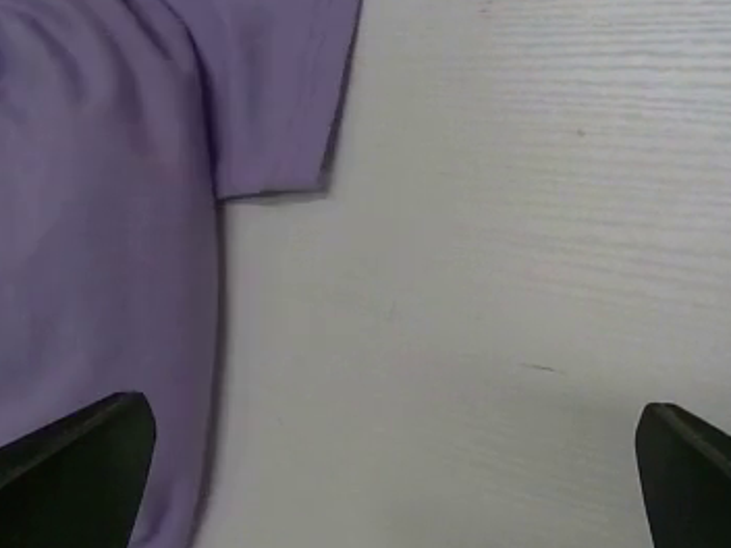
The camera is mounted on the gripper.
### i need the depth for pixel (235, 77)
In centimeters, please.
34.4 centimeters

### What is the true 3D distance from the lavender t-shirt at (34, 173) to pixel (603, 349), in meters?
0.238 meters

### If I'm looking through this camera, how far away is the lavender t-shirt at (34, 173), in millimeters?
345 millimeters

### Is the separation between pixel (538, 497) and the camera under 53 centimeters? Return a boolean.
true

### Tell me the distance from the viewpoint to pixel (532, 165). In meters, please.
0.280 meters

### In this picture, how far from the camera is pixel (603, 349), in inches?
10.5 inches

